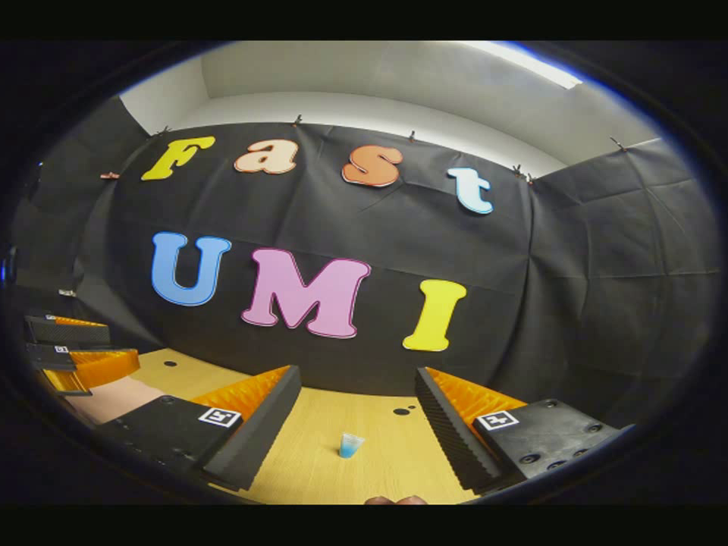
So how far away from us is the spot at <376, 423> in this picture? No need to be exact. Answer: 587 mm
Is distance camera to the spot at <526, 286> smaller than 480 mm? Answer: No
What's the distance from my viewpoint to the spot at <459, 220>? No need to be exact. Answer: 739 mm
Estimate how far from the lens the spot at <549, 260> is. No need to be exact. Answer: 713 mm
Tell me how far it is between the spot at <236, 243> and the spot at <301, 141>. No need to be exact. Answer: 491 mm
